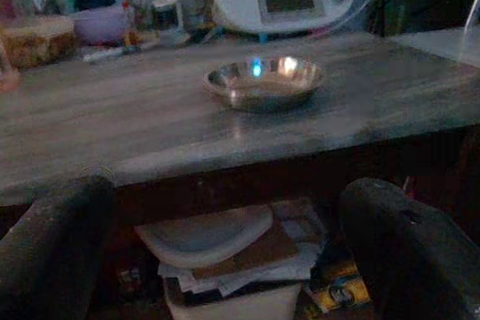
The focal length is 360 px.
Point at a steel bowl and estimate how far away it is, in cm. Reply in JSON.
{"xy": [261, 86], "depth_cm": 45.5}
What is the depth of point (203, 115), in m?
0.412
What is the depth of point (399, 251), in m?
0.073
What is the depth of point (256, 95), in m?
0.380
